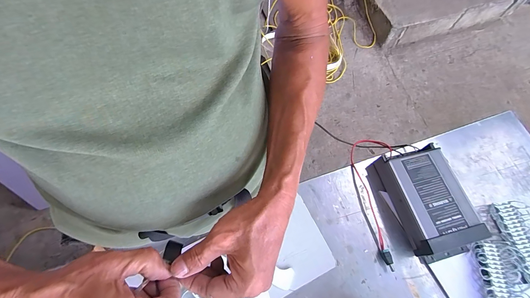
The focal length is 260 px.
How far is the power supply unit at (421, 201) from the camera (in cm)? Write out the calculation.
Endpoints: (383, 154), (446, 258)
Physical size ≈ 21.4 cm
Apparent size = √((446 - 383)² + (258 - 154)²) = 122 px
Distance = focal length · physical size / apparent size = 260 · 21.4 / 122 = 45.6 cm
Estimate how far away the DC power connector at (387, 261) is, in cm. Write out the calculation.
Endpoints: (383, 249), (393, 271)
Physical size ≈ 4.1 cm
Apparent size = √((393 - 383)² + (271 - 249)²) = 24 px
Distance = focal length · physical size / apparent size = 260 · 4.1 / 24 = 44.4 cm
